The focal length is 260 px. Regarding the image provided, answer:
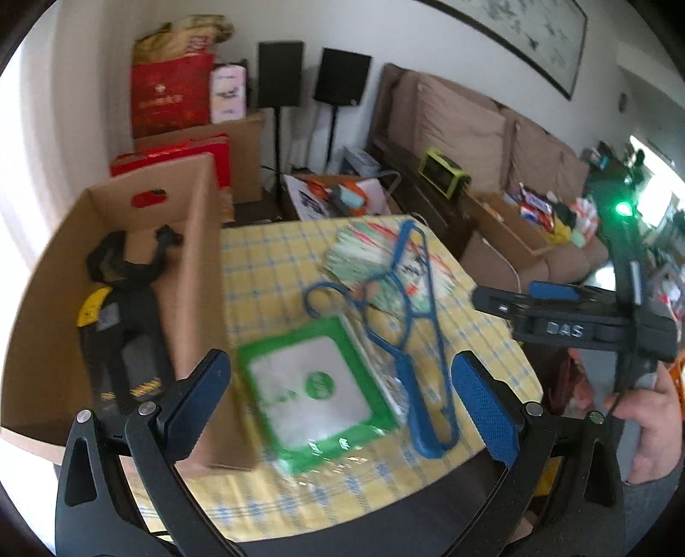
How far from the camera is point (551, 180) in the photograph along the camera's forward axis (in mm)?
1183

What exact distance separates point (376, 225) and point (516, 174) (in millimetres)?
1214

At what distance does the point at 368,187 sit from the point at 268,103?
44.6 centimetres

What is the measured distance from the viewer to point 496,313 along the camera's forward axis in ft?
0.520

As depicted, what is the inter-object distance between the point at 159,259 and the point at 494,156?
130.6 centimetres

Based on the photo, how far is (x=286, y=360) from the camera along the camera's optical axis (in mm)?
242

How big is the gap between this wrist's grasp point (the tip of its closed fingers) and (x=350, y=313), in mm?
187

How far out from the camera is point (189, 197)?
362 mm

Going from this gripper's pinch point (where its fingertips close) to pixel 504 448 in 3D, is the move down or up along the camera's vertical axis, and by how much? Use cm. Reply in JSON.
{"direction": "down", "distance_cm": 2.0}

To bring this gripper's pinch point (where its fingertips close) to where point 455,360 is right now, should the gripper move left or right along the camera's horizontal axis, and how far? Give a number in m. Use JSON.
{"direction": "right", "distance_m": 0.050}

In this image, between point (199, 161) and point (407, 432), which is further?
point (199, 161)

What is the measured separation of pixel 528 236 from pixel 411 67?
0.914 m

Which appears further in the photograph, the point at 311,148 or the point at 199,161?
the point at 311,148

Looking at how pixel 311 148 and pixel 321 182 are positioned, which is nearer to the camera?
pixel 321 182

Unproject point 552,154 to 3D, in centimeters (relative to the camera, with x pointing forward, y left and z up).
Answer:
(113.7, -134.3, 77.0)

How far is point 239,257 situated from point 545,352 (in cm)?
148.7

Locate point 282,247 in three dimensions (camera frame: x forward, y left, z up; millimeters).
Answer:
(381, 86, 41)

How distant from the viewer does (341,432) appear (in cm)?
20.5

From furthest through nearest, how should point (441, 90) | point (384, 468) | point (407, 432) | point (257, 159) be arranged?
1. point (441, 90)
2. point (257, 159)
3. point (407, 432)
4. point (384, 468)

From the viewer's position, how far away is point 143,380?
0.649 feet

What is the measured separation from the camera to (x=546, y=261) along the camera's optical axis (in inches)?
35.84

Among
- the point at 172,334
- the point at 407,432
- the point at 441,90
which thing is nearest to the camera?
the point at 407,432

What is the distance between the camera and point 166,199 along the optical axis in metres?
0.348

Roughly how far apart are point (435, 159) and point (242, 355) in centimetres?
67.4

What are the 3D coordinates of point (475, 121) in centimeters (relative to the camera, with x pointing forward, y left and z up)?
(89.3, -58.1, 66.5)

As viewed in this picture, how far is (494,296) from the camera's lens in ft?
0.528

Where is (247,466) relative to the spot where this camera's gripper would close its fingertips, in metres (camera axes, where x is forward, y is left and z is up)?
(0.026, 0.072, -0.113)
